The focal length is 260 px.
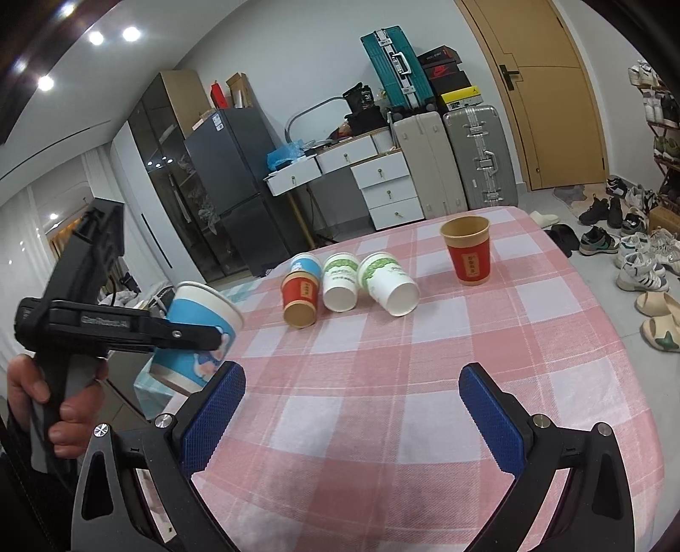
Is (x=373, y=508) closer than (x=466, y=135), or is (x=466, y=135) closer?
(x=373, y=508)

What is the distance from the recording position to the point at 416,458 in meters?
0.19

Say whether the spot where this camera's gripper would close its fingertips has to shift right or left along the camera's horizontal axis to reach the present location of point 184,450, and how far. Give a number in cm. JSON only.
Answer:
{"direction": "left", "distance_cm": 5.3}

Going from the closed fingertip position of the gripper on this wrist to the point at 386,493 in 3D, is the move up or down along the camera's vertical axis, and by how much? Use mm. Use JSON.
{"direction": "down", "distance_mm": 130}

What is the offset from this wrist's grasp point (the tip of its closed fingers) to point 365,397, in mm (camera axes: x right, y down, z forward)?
(14, 77, 141)

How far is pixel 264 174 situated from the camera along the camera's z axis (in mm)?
1829

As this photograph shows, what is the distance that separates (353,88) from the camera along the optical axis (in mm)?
1271

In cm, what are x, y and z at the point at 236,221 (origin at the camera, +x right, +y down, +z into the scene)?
(-95.8, -59.8, 196.3)

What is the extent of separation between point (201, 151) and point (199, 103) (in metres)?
0.72

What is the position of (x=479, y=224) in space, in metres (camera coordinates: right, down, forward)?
(0.183, -0.099, 0.331)

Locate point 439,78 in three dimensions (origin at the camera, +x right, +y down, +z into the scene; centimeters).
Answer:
(55.5, -135.7, 115.2)

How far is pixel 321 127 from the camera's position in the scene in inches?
70.37

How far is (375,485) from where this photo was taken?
0.18 meters

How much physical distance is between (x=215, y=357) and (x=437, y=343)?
0.776 feet

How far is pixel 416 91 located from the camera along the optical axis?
3.910 ft

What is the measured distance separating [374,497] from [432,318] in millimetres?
230

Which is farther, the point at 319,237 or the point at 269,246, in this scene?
the point at 319,237

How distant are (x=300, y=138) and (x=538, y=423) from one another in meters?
2.31

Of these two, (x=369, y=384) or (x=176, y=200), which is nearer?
(x=369, y=384)

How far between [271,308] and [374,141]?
1.37 m

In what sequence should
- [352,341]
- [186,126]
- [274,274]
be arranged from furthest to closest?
[186,126] → [274,274] → [352,341]

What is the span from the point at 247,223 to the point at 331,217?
75.7cm

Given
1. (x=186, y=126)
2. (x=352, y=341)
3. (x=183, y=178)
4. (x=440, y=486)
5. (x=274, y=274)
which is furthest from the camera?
(x=183, y=178)

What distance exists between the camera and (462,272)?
34.7cm

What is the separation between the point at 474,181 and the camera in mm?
1372

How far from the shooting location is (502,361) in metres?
0.23

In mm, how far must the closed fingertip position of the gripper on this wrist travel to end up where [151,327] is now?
130
